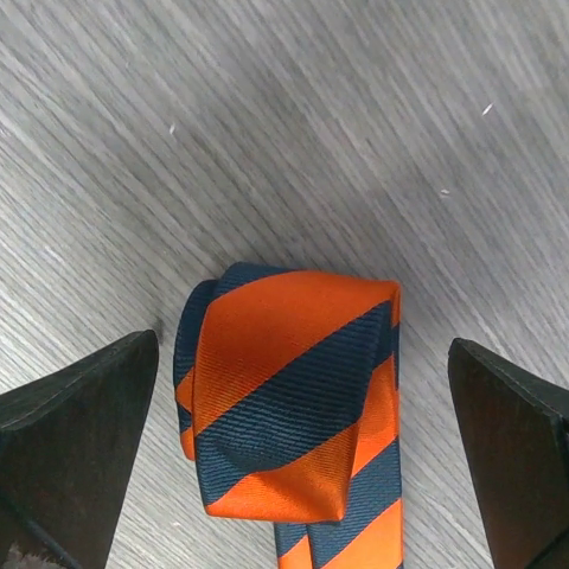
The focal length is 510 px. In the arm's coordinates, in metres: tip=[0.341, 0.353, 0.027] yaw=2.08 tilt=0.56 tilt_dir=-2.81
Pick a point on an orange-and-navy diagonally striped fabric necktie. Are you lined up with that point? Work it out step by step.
Orange-and-navy diagonally striped fabric necktie: at (286, 385)
Spot straight below the gripper: (298, 343)
Offset right in the image ≈ -0.005 m
Offset up in the image ≈ 0.005 m, ignoring height (the point only appears below the landing spot because of the viewpoint)
Image right, in the arm's axes = (cos(yaw), sin(yaw)) = (cos(2.08), sin(2.08)) = (-0.487, 0.873)
Image up, in the arm's axes = (-sin(yaw), cos(yaw)) = (-0.873, -0.487)
Move = offset right × image right + offset up × image up = -0.005 × (-0.487, 0.873) + 0.005 × (-0.873, -0.487) = (-0.002, -0.007) m
Target = tip + move = (0.341, 0.353) + (-0.002, -0.007) = (0.339, 0.346) m
Distance to move = √((-0.002)² + (-0.007)²) = 0.007 m
Lined up (within 0.02 m)? 0.007 < 0.02, so yes
